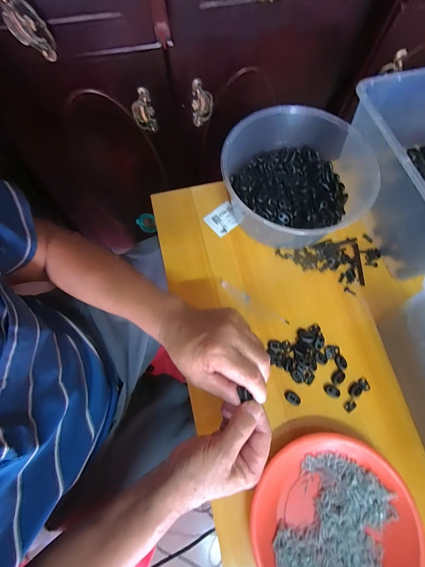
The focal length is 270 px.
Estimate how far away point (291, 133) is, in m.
0.39
